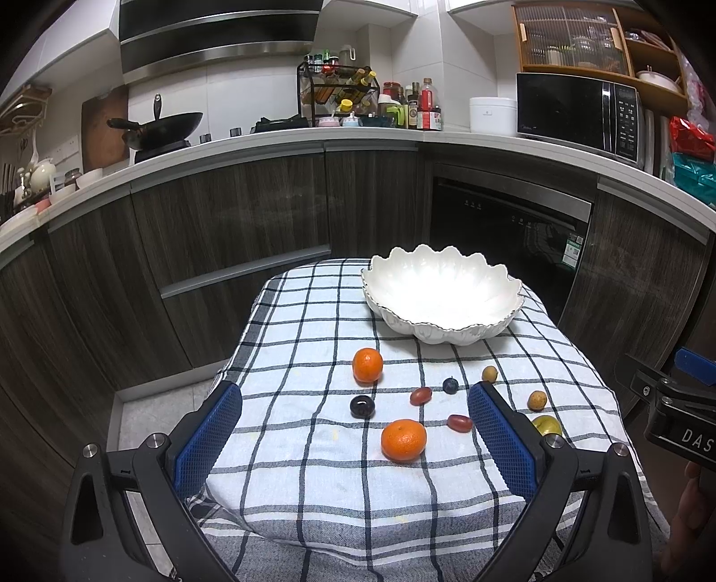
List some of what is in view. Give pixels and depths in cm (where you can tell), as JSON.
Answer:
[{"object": "dark plum", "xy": [361, 406], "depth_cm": 29.7}, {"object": "wok", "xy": [157, 128], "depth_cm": 57.1}, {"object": "dishwasher", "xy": [506, 233], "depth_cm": 70.8}, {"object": "white scalloped bowl", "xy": [443, 300], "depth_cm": 50.4}, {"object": "blueberry", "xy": [450, 385], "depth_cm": 32.5}, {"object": "microwave", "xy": [577, 112]}]

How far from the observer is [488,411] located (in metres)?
0.088

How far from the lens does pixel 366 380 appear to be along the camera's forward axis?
33.8 cm

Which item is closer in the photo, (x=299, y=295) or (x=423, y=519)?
(x=423, y=519)

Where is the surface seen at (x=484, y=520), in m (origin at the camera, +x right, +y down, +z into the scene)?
(0.122, 0.203, 0.178)

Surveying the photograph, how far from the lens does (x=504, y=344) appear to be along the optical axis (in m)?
0.394

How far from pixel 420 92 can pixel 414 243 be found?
2.137 feet

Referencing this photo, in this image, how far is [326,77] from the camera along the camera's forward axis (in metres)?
0.884

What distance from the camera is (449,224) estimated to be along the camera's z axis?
36.22 inches

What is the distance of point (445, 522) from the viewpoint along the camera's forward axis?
186 mm

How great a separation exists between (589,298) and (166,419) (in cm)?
139.3

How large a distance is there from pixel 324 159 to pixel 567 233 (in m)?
0.718

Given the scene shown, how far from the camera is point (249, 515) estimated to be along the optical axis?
194 millimetres

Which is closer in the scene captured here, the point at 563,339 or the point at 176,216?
the point at 563,339

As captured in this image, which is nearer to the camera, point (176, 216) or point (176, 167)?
point (176, 167)

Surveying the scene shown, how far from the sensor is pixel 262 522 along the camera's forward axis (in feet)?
0.622

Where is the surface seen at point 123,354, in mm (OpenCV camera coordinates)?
(-819, 177, 706)

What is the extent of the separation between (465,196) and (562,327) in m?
0.509
